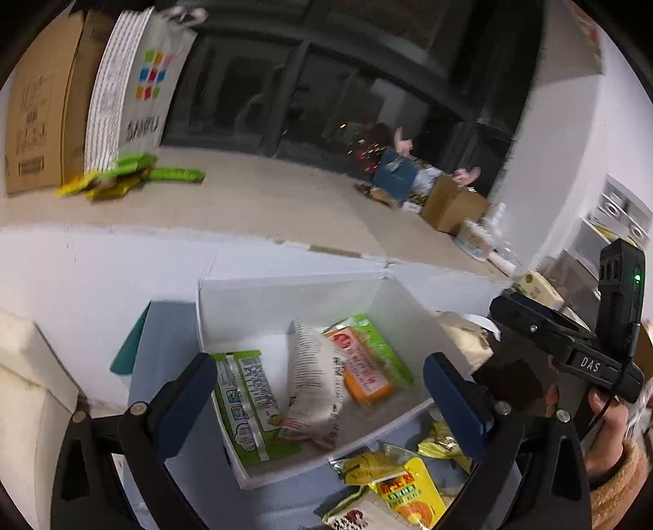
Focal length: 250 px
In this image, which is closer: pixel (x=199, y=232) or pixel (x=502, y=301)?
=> Pixel (x=502, y=301).
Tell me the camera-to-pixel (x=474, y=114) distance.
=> Approximately 72.5 cm.
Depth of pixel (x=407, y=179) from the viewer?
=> Approximately 68.8 cm.
